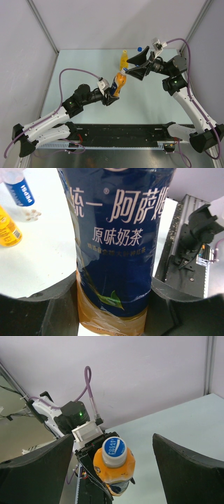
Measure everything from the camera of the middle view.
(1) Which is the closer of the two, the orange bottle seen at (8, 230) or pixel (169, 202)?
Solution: the orange bottle seen at (8, 230)
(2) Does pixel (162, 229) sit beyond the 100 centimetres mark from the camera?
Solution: no
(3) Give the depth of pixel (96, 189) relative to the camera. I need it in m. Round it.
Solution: 0.05 metres
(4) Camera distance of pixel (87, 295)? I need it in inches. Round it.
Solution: 3 inches
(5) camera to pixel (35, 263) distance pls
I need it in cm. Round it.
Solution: 40 centimetres
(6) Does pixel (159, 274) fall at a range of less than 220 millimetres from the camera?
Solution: no
